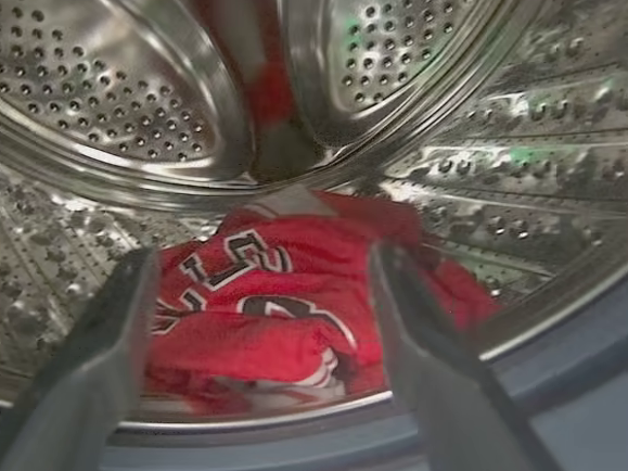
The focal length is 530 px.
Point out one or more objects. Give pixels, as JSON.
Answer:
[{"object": "shiny steel drum", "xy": [51, 71]}, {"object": "bright red jersey clothes", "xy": [267, 330]}]

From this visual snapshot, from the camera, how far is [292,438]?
235mm

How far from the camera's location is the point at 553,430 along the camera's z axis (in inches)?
8.23

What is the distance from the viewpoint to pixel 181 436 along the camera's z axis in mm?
226

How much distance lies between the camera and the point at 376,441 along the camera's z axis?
0.235 metres

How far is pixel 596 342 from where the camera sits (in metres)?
0.218

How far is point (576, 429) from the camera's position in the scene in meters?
0.204

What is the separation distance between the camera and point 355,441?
0.236 m
